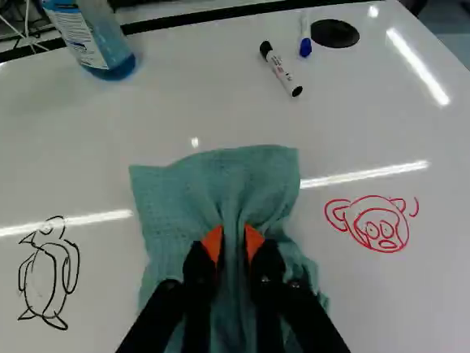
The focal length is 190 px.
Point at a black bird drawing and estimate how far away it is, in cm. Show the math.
Position in the image: (42, 281)
Edges: (47, 325), (50, 227)
Size in the image = sqrt((50 - 47)^2 + (325 - 227)^2) = 98 px
Real size ≈ 10.2 cm
Depth = focal length * real size / size in the image = 190 * 10.2 / 98 = 19.8 cm
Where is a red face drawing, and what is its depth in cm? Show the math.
Position in the image: (380, 228)
Edges: (327, 220), (408, 226)
Size in the image = sqrt((408 - 327)^2 + (226 - 220)^2) = 81 px
Real size ≈ 8.7 cm
Depth = focal length * real size / size in the image = 190 * 8.7 / 81 = 20.4 cm
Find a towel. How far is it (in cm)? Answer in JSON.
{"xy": [209, 180], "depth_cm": 20.8}
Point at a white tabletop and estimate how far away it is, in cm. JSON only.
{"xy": [411, 318], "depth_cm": 17.5}
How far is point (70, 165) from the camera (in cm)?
25.3
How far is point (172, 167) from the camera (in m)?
0.223
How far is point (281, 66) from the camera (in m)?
0.288
